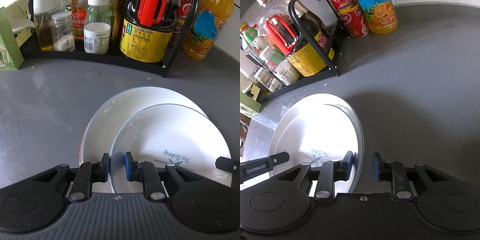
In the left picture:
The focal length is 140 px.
Q1. what depth is the spot at (83,100) at
A) 420 mm
B) 223 mm
A1. B)

Q2. Give the depth of the yellow-labelled dark bottle @ (147,35) relative to the camera.
A) 138 mm
B) 274 mm
C) 195 mm
D) 98 mm
A2. C)

Q3. What is the direct line distance between the grey countertop @ (36,111) and the spot at (87,138)?
A) 420 mm
B) 127 mm
C) 764 mm
D) 231 mm
A3. B)

Q4. Please report the distance between the lens and the grey countertop @ (36,111).
A) 403 mm
B) 101 mm
C) 202 mm
D) 806 mm
A4. C)

